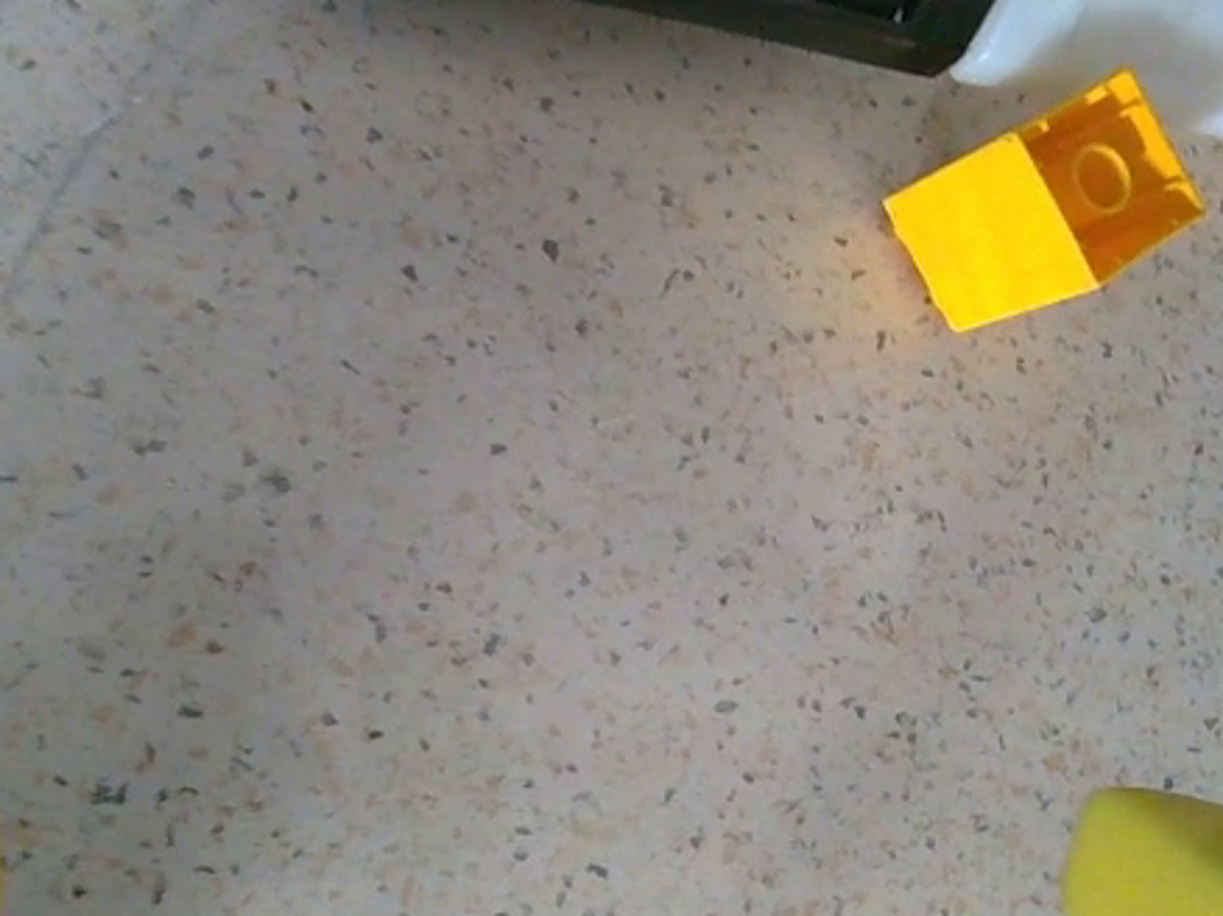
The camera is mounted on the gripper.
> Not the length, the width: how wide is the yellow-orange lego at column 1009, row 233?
The yellow-orange lego at column 1009, row 233 measures 3.1 centimetres across.
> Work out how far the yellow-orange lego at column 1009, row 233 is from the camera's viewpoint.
From the lens, the yellow-orange lego at column 1009, row 233 is about 20.0 centimetres away.
